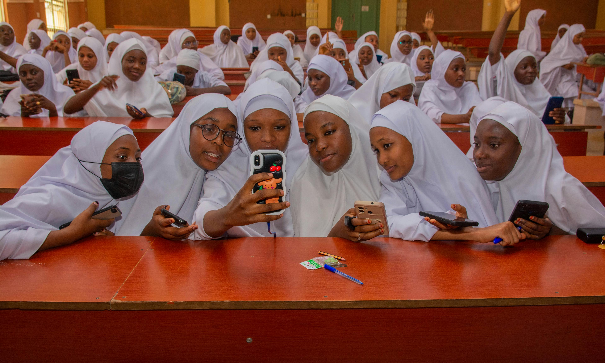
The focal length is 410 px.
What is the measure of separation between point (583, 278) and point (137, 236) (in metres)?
1.63

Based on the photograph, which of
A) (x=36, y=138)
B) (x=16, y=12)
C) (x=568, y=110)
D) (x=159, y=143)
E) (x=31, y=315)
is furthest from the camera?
(x=16, y=12)

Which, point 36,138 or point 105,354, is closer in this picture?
point 105,354

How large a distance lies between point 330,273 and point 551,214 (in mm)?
1104

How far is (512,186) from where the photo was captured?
6.37 ft

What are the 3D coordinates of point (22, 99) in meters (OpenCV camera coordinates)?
(-2.84, -0.83, 4.11)

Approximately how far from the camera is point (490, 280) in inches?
50.9

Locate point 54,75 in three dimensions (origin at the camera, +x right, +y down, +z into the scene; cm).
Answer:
(-286, -122, 468)

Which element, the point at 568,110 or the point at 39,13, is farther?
the point at 39,13

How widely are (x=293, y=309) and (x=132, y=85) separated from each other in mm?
4079

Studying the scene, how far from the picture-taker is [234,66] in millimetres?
10133

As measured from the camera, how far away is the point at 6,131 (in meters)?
3.34

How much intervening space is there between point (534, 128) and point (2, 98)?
5.96 m

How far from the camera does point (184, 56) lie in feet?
20.5

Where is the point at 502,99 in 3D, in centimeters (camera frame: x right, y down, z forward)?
(110, -45, 223)

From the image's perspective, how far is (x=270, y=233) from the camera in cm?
173

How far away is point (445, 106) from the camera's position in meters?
4.69

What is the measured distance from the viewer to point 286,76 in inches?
195

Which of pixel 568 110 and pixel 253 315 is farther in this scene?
pixel 568 110

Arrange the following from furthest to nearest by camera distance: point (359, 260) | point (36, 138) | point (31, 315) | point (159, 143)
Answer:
point (36, 138), point (159, 143), point (359, 260), point (31, 315)

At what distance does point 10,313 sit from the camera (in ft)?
3.86

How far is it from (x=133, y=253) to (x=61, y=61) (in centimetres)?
879

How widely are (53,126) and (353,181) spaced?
2.59 m
